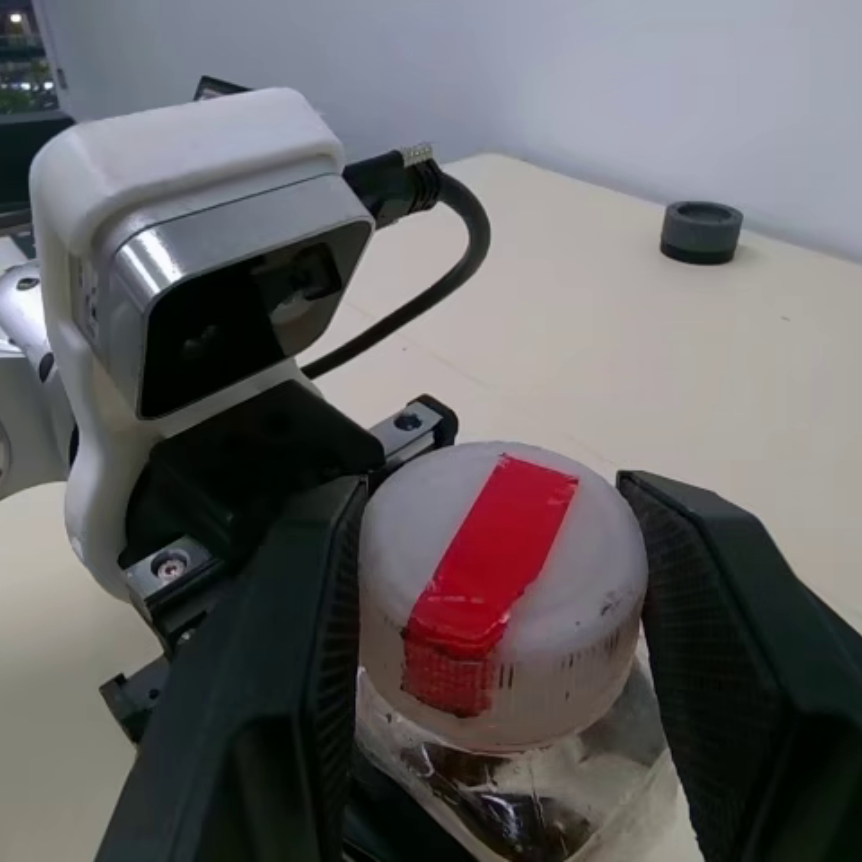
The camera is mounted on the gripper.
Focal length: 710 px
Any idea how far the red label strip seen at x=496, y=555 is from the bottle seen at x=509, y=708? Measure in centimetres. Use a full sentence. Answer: The distance separating the red label strip seen at x=496, y=555 and the bottle seen at x=509, y=708 is roughly 1.7 cm.
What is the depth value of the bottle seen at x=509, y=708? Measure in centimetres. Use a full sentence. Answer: The distance from the camera to the bottle seen at x=509, y=708 comes out to 8.0 cm.
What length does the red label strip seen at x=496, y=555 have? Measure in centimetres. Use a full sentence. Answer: The estimate for the length of the red label strip seen at x=496, y=555 is 3.4 cm.
